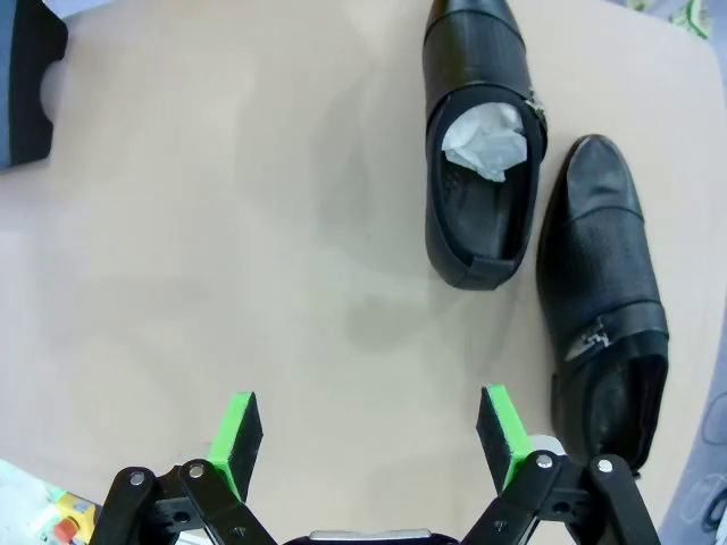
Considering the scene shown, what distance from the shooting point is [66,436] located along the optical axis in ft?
1.226

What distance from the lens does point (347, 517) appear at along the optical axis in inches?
13.99

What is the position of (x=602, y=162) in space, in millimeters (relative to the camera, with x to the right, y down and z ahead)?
(190, -94, 280)

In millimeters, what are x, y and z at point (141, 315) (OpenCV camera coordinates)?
(-209, 32, 349)

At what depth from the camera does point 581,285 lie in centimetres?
27.2

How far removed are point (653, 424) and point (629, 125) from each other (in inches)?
10.11

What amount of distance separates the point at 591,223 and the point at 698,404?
0.257 meters

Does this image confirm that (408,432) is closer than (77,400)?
Yes

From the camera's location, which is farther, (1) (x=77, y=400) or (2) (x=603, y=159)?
(1) (x=77, y=400)

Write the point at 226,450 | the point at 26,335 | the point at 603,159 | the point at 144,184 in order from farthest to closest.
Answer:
the point at 26,335, the point at 144,184, the point at 603,159, the point at 226,450

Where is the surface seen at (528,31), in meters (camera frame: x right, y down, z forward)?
(0.147, -0.222, 0.298)

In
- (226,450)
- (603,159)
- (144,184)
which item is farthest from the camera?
(144,184)

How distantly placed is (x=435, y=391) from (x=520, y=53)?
280 millimetres

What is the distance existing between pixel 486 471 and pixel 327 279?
0.228m

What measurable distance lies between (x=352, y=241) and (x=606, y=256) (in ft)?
0.646

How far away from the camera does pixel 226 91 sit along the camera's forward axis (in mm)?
323

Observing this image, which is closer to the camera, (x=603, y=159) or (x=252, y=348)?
(x=603, y=159)

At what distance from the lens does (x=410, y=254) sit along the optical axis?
12.87 inches

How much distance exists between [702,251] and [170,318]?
0.513m

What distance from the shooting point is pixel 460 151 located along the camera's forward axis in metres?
0.275

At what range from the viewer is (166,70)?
324mm

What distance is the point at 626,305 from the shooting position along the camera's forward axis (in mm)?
242

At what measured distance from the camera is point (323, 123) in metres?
0.321
